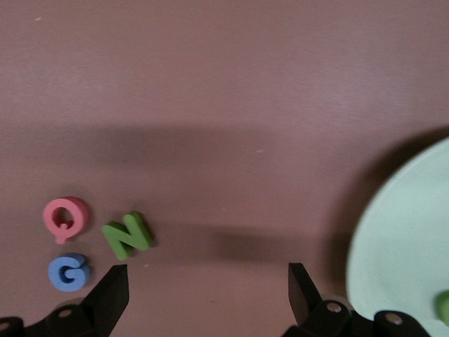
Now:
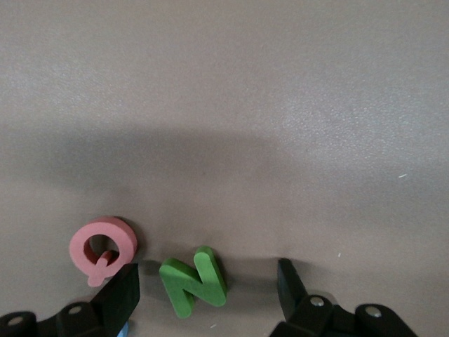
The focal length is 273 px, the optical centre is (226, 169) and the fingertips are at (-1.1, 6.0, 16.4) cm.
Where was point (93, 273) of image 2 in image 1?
[58, 234]
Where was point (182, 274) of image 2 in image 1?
[117, 230]
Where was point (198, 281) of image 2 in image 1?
[128, 234]
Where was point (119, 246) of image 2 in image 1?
[74, 215]
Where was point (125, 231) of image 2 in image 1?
[78, 206]
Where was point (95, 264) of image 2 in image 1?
[60, 227]
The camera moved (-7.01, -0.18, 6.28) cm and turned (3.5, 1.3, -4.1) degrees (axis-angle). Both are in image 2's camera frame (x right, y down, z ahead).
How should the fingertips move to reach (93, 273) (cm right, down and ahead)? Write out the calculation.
Same point in image 1: (58, 234)
Lens distortion: small
With the camera's turn undone = (58, 234) rotated by (-3.5, -1.3, 4.1) degrees = (42, 240)
Parallax in x = 42 - 93 = -51 px
Pixels from centre = 42 - 226 = -184 px
Depth = (focal length · move right - pixels from centre · move ahead) / parallax = (273 · (-7.01) - (-184) · 6.28) / (-51) = (-1913.73 - (-1155.52)) / (-51) = -758.21 / (-51) = 14.9 cm
Right of the camera = (x - centre x) · depth / focal length = (93 - 226) · 14.9 / 273 = -7.3 cm
Down from the camera = (y - centre y) · depth / focal length = (273 - 169) · 14.9 / 273 = 5.7 cm
From the fingertips = (right, down, depth) - fingertips = (-7.3, 5.7, 14.9) - (-1.1, 6.0, 16.4) = (-6.2, -0.3, -1.5) cm
Between the fingers? no
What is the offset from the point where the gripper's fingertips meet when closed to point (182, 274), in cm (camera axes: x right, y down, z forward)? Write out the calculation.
Same point in image 1: (117, 230)
Lens distortion: small
With the camera's turn undone = (117, 230) rotated by (-3.5, -1.3, 4.1) degrees = (103, 240)
Parallax in x = 103 - 182 = -79 px
Pixels from centre = 103 - 226 = -123 px
Depth = (focal length · move right - pixels from centre · move ahead) / parallax = (273 · (-7.01) - (-123) · 6.28) / (-79) = (-1913.73 - (-772.44)) / (-79) = -1141.29 / (-79) = 14.4 cm
Right of the camera = (x - centre x) · depth / focal length = (182 - 226) · 14.4 / 273 = -2.3 cm
Down from the camera = (y - centre y) · depth / focal length = (274 - 169) · 14.4 / 273 = 5.5 cm
From the fingertips = (right, down, depth) - fingertips = (-2.3, 5.5, 14.4) - (-1.1, 6.0, 16.4) = (-1.2, -0.5, -2.0) cm
Between the fingers? yes
